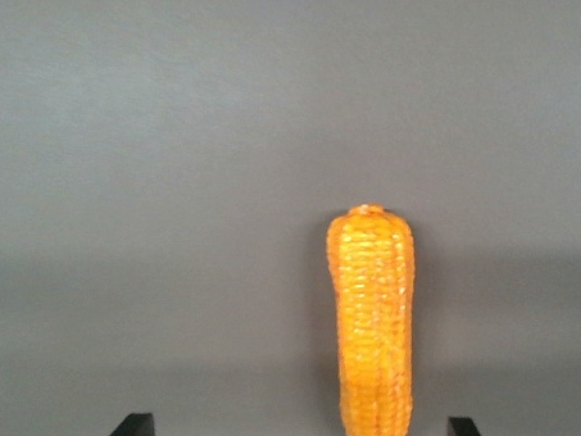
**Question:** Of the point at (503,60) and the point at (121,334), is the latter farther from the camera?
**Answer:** yes

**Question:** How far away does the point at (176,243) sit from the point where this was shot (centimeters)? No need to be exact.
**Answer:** 28 cm

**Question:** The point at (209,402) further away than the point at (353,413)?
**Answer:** yes

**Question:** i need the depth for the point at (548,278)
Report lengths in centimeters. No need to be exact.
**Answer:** 25 cm

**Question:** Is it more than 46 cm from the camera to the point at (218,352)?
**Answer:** no

